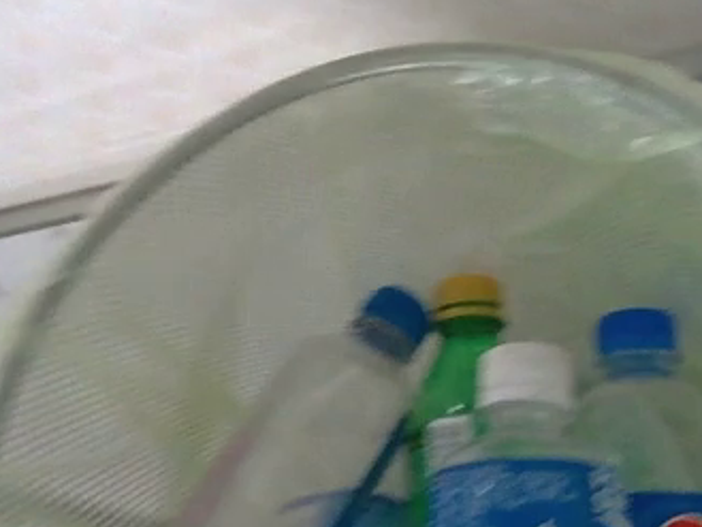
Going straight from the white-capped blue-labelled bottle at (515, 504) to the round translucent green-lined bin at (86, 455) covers 15 cm.
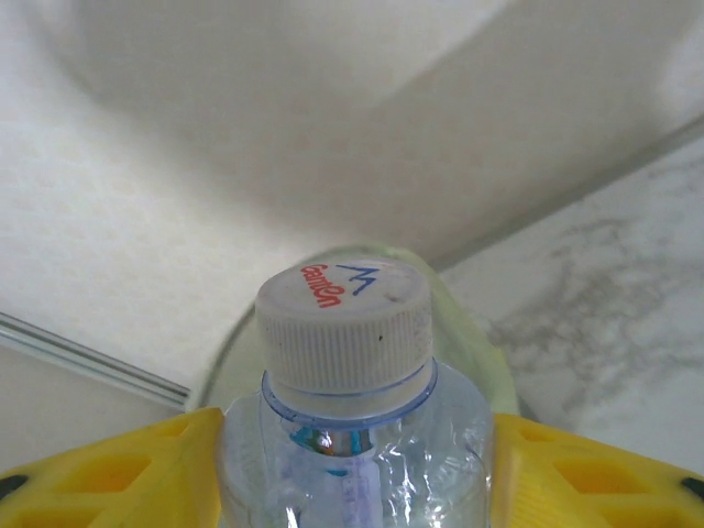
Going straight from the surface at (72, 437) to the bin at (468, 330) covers 84 cm.
